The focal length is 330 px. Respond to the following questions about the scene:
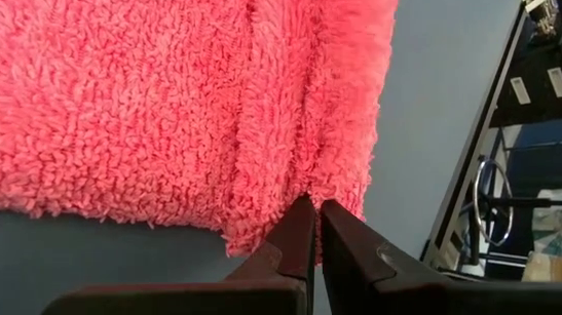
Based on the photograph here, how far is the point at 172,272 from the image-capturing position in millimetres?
94

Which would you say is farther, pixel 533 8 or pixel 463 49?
pixel 533 8

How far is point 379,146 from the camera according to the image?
146 mm

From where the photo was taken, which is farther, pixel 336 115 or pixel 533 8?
pixel 533 8

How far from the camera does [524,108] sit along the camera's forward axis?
0.442 meters

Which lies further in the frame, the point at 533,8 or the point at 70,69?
the point at 533,8

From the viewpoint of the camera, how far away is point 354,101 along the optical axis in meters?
0.111

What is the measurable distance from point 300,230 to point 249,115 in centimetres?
3.9

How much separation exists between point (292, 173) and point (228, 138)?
23 millimetres

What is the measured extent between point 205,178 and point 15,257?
4.6 cm

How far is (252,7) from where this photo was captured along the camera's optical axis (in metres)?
0.105

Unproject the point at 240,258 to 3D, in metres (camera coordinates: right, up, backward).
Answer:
(-0.013, -0.032, -0.107)

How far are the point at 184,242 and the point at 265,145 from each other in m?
0.037

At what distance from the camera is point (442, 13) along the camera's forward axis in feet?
0.633

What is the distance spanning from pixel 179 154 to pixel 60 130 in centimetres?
2.8

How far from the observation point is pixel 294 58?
0.108 metres

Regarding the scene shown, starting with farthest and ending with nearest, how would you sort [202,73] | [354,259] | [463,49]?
1. [463,49]
2. [202,73]
3. [354,259]

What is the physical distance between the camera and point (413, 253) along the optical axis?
0.155 m

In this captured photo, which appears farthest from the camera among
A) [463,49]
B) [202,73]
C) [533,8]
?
[533,8]

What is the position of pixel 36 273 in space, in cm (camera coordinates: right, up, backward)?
(-5.5, -2.6, -7.5)

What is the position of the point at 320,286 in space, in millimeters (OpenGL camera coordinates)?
(14, -48, -122)

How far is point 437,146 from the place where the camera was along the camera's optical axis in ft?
0.579

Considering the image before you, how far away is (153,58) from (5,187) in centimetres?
4.4
